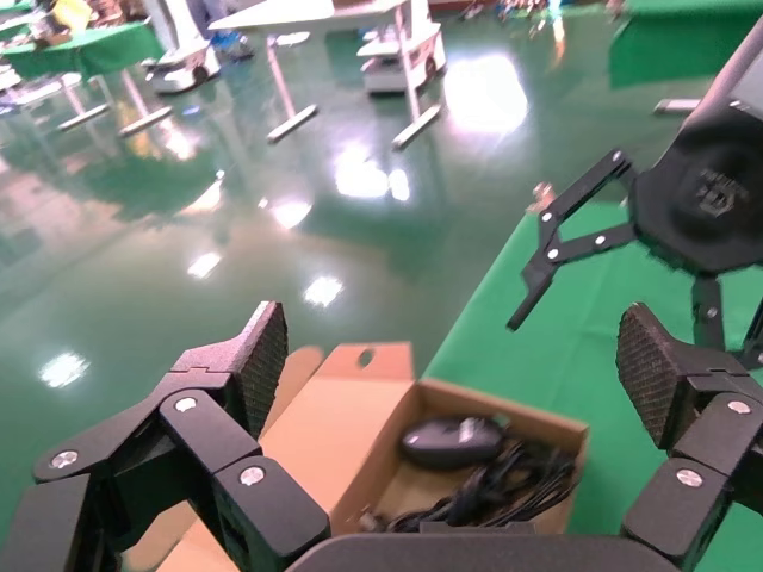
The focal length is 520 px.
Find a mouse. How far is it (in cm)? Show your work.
Location: (450, 437)
Edges: (401, 448), (504, 439)
Size in the image = √((504 - 401)² + (448 - 439)²) = 103 px
Actual size ≈ 10.5 cm
Distance from the camera = focal length × actual size / size in the image = 520 × 10.5 / 103 = 53.0 cm
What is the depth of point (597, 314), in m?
0.641
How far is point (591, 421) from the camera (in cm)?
53.2
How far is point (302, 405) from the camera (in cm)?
59.0
